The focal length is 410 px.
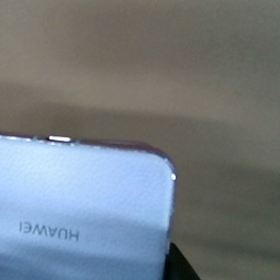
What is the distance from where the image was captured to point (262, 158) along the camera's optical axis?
218 millimetres

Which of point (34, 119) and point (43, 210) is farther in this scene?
point (34, 119)

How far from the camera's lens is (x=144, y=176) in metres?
0.13

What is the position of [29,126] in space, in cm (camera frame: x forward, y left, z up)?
(20.4, 5.6, 0.7)

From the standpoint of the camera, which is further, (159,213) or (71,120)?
(71,120)

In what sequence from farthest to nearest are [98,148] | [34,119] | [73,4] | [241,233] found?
[241,233] → [34,119] → [73,4] → [98,148]

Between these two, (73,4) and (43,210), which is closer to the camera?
(43,210)

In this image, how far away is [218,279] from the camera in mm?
248

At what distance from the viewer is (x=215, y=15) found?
188 millimetres

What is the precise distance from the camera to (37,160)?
0.13 metres

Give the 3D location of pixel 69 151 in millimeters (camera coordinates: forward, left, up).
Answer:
(128, 22, -4)

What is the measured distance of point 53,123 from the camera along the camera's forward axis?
8.03 inches

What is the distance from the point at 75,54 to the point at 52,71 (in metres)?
0.01

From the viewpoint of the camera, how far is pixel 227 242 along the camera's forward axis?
0.780ft

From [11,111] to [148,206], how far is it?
10.2 centimetres

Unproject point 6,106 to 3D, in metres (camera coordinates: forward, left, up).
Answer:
(0.199, 0.067, 0.016)

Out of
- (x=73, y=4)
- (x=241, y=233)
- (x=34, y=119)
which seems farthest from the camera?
(x=241, y=233)

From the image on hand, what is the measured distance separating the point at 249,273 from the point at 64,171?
0.521 ft

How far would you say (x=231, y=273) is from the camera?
0.25m

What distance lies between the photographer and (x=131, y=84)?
19.8 centimetres

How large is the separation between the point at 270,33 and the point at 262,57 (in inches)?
0.46

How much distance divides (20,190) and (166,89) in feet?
0.31
